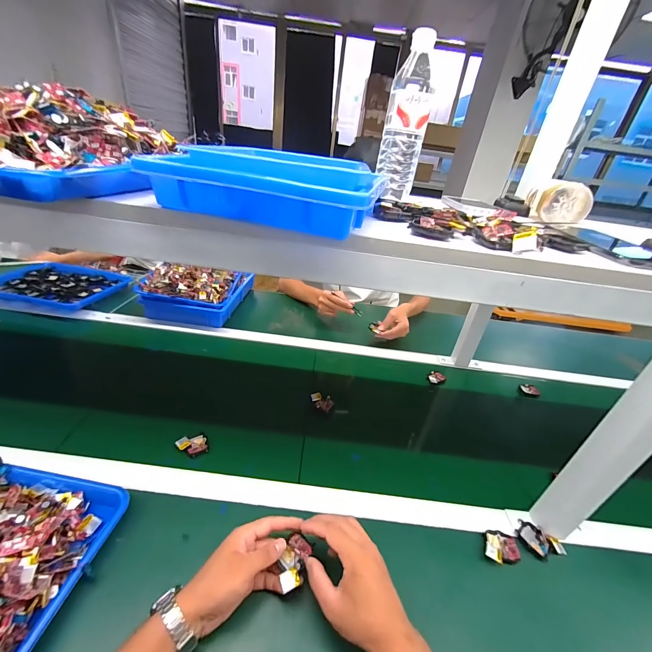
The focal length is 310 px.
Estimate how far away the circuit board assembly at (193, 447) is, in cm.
55.0
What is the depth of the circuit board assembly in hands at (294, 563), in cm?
37.6
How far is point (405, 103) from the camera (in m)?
0.46
